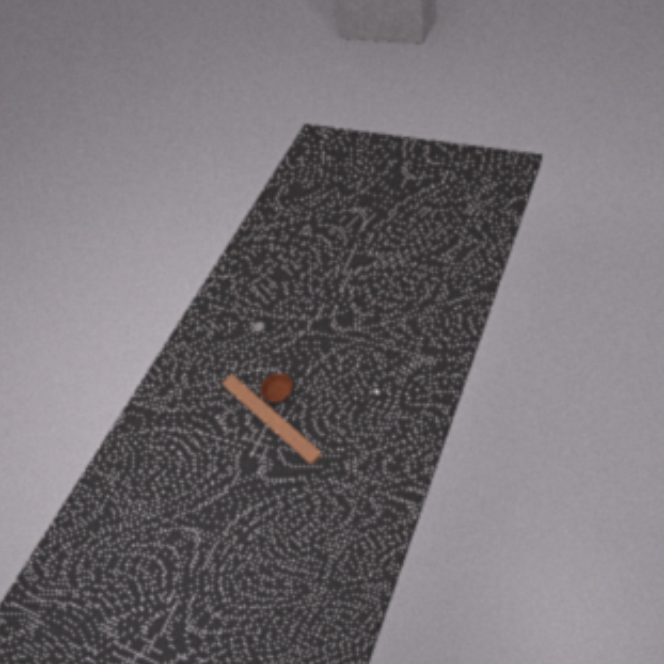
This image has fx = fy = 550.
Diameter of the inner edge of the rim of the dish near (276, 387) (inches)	2.5 in
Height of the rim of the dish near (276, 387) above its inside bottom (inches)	0.6 in
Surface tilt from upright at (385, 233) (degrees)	90°
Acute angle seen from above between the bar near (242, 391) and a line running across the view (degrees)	45°
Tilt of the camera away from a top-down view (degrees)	37°
